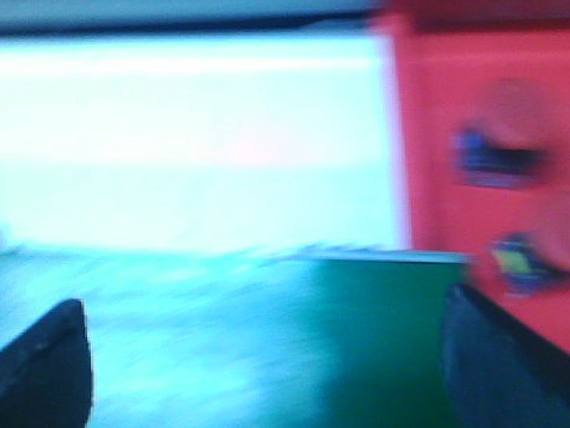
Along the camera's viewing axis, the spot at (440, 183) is 34 cm out.
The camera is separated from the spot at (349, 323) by 26 cm.
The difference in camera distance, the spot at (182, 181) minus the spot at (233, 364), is 10 cm.
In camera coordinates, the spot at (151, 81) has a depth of 38 cm.
